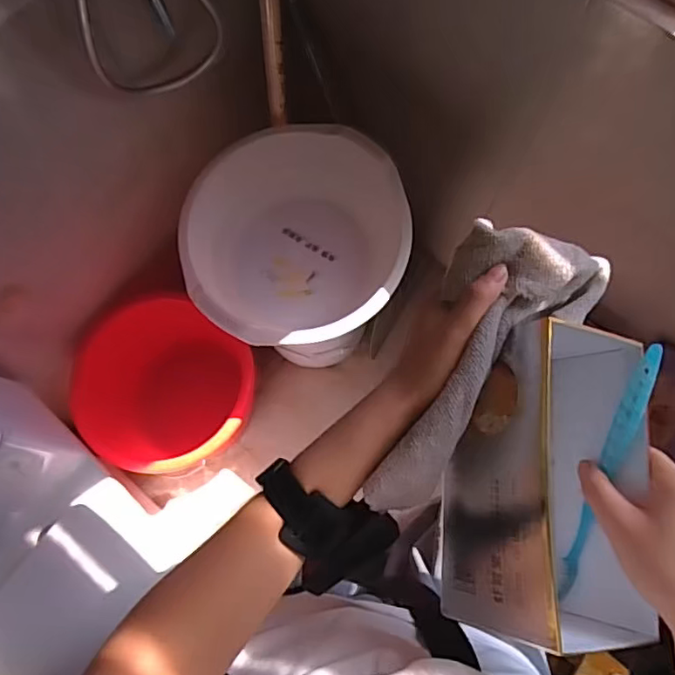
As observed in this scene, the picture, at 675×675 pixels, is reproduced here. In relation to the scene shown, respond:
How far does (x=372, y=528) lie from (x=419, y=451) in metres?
0.08

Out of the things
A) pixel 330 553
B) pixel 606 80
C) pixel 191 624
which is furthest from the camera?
pixel 606 80

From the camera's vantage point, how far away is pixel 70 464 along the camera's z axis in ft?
3.36

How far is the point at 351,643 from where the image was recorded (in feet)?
1.31

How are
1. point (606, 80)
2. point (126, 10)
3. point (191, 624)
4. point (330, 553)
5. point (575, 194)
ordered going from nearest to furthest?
point (191, 624), point (330, 553), point (126, 10), point (606, 80), point (575, 194)

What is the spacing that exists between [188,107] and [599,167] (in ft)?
2.33

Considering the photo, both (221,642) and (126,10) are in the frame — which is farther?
(126,10)

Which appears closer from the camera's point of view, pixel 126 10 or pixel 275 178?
pixel 126 10

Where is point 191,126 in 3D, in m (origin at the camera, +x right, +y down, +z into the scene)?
(-0.258, -0.374, 1.005)

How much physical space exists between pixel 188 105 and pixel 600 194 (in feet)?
2.39

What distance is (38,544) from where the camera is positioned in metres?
0.93

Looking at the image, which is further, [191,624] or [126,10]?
[126,10]

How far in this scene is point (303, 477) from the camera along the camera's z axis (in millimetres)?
339

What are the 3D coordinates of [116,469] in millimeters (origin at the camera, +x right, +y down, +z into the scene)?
(-481, 287, 1236)

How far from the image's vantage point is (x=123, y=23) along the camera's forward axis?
79.3 cm

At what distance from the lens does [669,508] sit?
13.03 inches

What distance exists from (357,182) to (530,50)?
14.26 inches

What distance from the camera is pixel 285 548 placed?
0.33m

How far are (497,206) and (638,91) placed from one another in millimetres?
295

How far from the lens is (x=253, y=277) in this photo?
1093 millimetres

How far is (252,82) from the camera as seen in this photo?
1033mm

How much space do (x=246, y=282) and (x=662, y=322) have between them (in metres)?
0.77

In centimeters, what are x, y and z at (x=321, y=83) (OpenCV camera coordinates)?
(-3.2, -50.0, 111.7)
